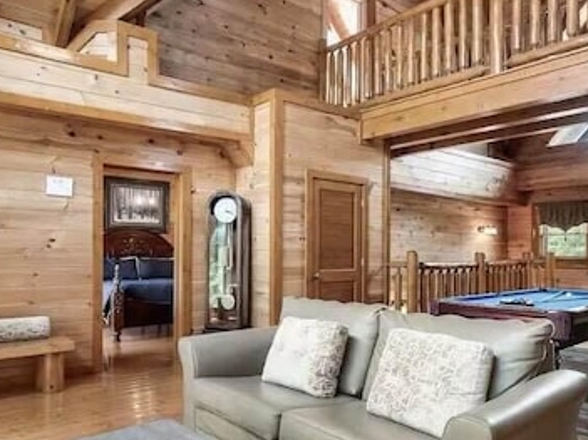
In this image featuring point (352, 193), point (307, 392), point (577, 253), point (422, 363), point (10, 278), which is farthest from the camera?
point (577, 253)

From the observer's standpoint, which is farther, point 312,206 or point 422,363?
point 312,206

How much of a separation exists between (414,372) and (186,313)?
11.9 ft

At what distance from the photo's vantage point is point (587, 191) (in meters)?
8.39

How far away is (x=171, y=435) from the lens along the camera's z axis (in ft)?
6.87

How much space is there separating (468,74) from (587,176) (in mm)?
4855

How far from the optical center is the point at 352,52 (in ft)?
19.6

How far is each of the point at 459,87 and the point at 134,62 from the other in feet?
9.37

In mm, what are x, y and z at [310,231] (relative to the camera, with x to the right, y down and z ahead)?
(186, 124, 5075)

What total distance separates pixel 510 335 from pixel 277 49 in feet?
17.1

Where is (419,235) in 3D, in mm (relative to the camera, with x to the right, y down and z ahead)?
(2152, 262, 8441)

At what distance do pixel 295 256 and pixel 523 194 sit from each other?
5940 millimetres

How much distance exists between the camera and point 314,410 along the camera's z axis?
2238 millimetres

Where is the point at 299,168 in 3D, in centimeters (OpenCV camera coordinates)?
(7, -50, 507)

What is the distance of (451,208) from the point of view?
8.85 meters

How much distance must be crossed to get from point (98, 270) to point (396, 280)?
3.01m

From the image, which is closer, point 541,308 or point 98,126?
point 541,308

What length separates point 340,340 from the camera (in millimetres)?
2585

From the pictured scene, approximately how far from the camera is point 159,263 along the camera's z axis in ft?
27.1

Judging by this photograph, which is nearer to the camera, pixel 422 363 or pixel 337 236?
pixel 422 363

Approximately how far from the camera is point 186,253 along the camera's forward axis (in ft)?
17.4

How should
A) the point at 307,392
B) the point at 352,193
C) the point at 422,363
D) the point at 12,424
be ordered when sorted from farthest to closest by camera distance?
1. the point at 352,193
2. the point at 12,424
3. the point at 307,392
4. the point at 422,363

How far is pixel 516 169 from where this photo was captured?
8.78 m
